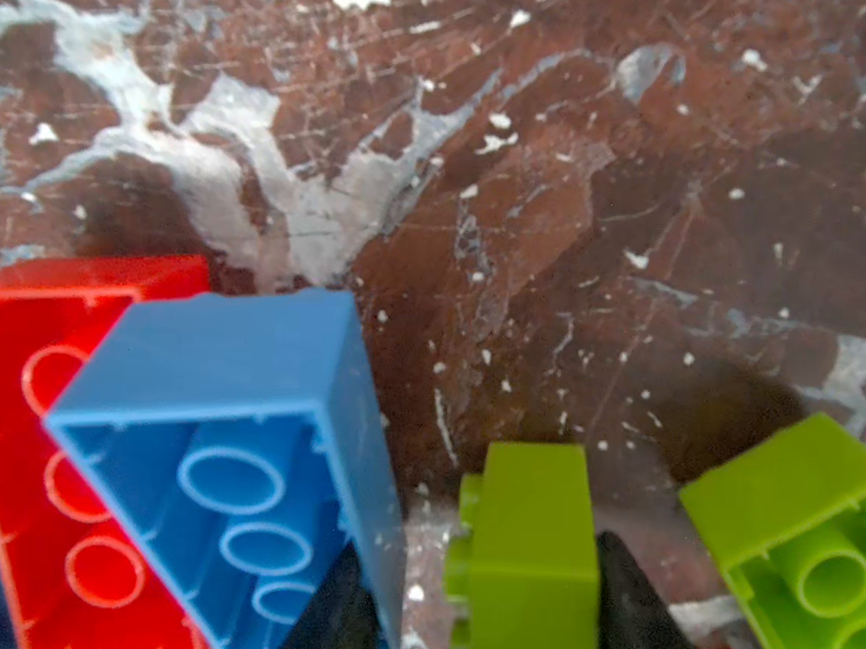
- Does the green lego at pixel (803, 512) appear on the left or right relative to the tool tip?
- right
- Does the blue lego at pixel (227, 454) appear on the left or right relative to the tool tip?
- left
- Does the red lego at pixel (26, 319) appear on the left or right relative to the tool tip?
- left
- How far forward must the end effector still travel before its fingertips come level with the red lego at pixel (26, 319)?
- 0.010 m
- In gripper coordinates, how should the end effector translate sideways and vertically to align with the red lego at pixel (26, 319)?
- 0.072 m left; 0.041 m up
